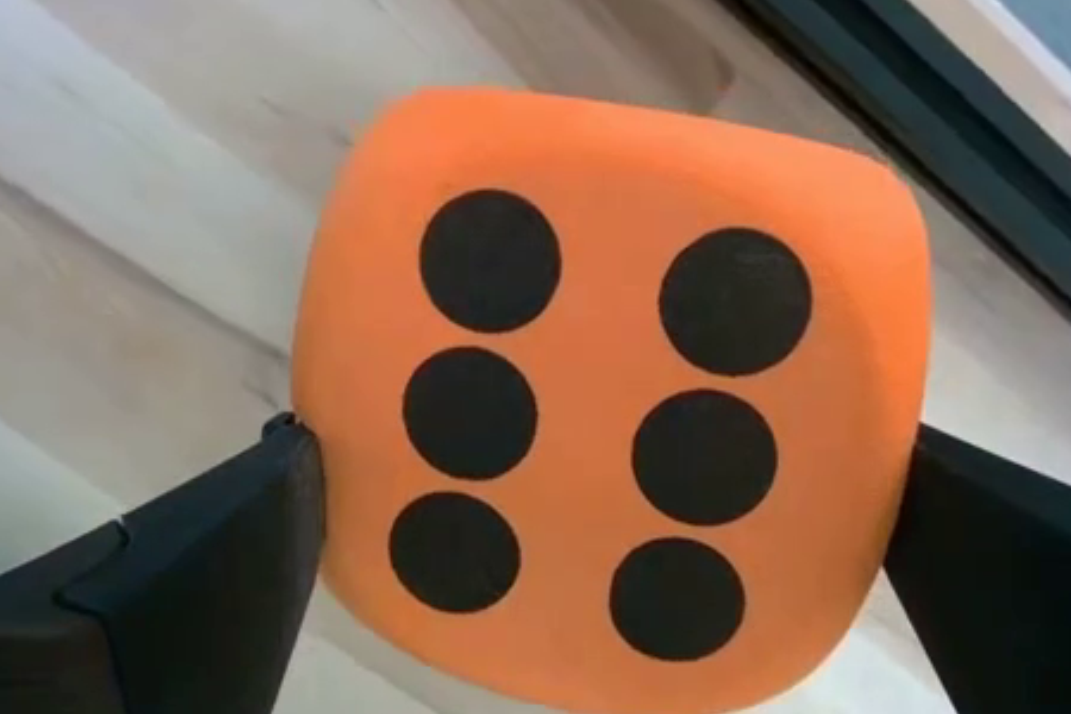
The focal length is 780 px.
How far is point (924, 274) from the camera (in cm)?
9.2
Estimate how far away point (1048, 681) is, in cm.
7.3
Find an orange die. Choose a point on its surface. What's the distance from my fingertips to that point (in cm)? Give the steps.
Where the fingertips would meet: at (612, 466), depth ~ 10.9 cm
Orange die: at (617, 320), depth ~ 9.4 cm
Forward = object depth - fingertip depth = 9.4 - 10.9 = -1.5 cm
Right of the fingertips ~ -0.1 cm
Down from the fingertips ~ -2.0 cm
Distance = sqrt(forward**2 + right**2 + down**2) = sqrt((-1.5)**2 + (-0.1)**2 + (-2.0)**2) = 2.5 cm
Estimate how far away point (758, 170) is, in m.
0.089
